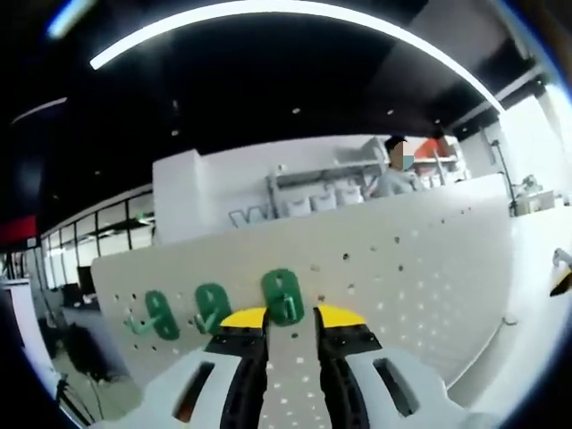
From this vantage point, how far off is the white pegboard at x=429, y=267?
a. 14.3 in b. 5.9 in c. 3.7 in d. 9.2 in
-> b
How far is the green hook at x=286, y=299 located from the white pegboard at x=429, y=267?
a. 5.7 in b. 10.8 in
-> a
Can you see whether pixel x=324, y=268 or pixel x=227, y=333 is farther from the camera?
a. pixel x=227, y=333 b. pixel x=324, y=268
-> b
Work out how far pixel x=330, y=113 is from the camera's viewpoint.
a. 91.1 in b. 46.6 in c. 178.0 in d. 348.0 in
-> a
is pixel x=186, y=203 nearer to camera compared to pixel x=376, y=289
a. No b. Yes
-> a
